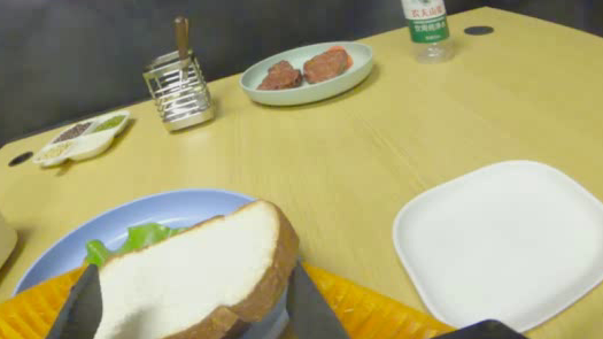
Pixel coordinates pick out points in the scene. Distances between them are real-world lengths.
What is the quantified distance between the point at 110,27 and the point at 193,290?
0.778 metres

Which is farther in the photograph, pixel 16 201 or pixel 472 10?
pixel 472 10

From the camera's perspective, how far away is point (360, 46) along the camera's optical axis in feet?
1.843

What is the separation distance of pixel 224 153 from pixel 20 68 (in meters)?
0.673

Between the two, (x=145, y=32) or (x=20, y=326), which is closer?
(x=20, y=326)

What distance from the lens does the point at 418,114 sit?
390 millimetres

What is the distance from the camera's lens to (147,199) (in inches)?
12.02

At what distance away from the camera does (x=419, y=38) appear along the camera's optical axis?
0.498 metres

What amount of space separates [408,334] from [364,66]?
1.459 ft

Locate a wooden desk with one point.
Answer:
[487, 87]

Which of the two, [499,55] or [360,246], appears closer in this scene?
[360,246]

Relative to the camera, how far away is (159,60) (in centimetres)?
51.9

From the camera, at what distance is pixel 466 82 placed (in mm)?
431

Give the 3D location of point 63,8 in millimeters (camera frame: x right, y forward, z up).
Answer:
(-512, 641, 410)

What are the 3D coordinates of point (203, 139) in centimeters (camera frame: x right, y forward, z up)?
(-12.2, 46.0, 4.2)

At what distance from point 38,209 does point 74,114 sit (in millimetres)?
507

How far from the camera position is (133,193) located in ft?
1.212

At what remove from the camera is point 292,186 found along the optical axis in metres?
0.326
